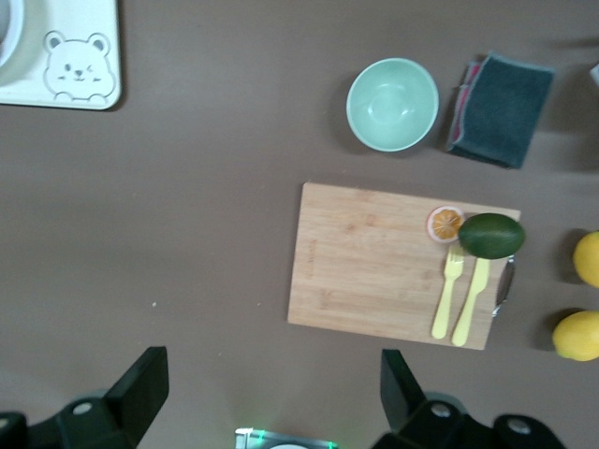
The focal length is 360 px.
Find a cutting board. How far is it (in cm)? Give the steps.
Position in the image: (369, 266)
Endpoints: (394, 337), (412, 195)
Span in the image = √((412 − 394)² + (337 − 195)²) = 143 px
Real span ≈ 23.7 cm
Distance from the camera = focal length × real span / span in the image = 360 × 23.7 / 143 = 59.7 cm
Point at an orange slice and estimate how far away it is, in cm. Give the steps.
Position in the image: (444, 222)
Endpoints: (437, 241), (450, 205)
Span in the image = √((450 − 437)² + (241 − 205)²) = 38 px
Real span ≈ 5.8 cm
Distance from the camera = focal length × real span / span in the image = 360 × 5.8 / 38 = 54.9 cm
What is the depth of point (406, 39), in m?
0.513
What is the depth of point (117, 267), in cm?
63.3
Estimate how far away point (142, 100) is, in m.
0.565
